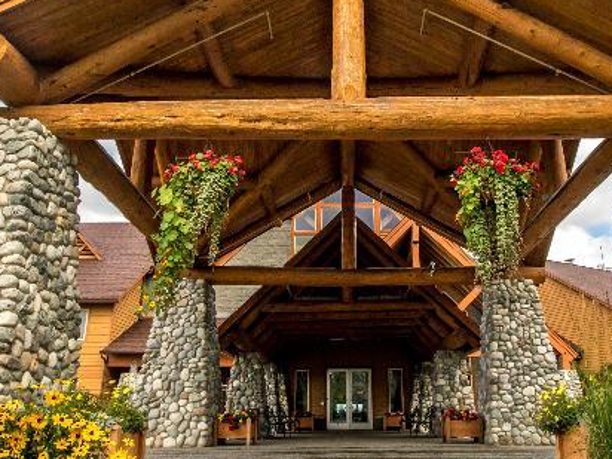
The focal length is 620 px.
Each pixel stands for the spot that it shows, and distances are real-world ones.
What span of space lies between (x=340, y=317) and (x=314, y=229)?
4949mm

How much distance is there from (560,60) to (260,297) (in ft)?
27.6

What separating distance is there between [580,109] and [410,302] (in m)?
8.72

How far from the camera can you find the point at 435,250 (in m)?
13.7

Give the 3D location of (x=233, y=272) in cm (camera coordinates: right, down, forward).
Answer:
(-126, 76, 1120)

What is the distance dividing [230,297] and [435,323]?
24.2 feet

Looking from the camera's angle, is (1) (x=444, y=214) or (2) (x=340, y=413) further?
(2) (x=340, y=413)

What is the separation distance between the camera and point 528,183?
21.4 ft

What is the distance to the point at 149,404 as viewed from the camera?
39.7ft

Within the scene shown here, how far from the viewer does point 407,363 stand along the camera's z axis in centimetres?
1942

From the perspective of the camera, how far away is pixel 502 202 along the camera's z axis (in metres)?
6.36

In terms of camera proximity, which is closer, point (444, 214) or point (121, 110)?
point (121, 110)

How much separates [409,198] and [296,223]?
822 cm

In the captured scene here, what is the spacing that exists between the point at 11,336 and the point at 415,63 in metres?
5.69

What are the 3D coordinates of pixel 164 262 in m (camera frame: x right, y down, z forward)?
(-1.44, 0.33, 6.51)

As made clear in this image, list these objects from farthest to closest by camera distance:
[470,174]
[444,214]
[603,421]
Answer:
[444,214]
[470,174]
[603,421]

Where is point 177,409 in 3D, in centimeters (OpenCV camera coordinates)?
(-238, 335, 1193)

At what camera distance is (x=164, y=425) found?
11906 mm

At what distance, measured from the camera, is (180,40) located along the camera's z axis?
7.04 metres

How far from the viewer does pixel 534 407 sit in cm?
1132

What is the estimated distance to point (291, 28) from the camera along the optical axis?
25.0 feet

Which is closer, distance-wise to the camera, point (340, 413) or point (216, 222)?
point (216, 222)

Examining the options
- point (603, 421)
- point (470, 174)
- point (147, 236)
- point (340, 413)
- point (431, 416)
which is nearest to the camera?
point (603, 421)
